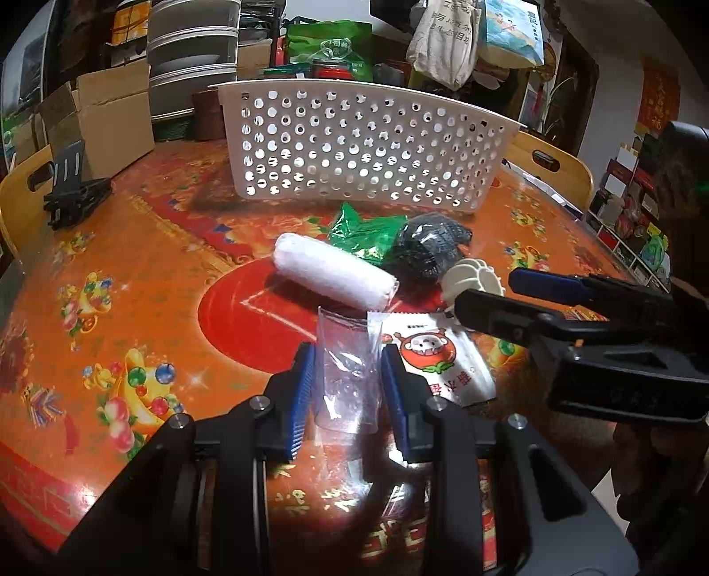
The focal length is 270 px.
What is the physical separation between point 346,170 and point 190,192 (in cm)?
21.0

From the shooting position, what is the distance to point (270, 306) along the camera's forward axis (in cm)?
18.5

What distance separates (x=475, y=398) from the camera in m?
0.115

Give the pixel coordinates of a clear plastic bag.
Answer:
(346,377)

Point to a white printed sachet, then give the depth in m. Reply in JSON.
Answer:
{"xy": [437, 355], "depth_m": 0.126}

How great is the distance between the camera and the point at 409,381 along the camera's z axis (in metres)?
0.091

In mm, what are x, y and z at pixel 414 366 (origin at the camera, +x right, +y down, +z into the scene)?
(32, 39, 123)

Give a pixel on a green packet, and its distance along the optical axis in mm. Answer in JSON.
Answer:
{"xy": [361, 233], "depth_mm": 233}

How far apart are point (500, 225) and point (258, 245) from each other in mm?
270

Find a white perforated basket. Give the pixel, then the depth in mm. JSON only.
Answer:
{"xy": [359, 146], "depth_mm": 228}

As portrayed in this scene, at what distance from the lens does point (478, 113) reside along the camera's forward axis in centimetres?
19.5

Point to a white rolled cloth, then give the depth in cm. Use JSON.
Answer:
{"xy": [335, 277], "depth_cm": 16.8}

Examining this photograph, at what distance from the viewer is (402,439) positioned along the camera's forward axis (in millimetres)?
68

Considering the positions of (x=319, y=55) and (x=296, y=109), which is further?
(x=319, y=55)

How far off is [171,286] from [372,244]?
6.53 inches

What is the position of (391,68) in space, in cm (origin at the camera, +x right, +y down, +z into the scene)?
(23.7, -110.7, 108.1)

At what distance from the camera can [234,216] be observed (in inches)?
10.41

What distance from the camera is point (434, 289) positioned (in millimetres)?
203

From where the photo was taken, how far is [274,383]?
0.296 feet

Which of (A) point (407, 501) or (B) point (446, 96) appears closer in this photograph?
(A) point (407, 501)

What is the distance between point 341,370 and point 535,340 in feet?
0.264

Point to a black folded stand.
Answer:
(73, 195)

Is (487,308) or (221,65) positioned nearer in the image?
(487,308)
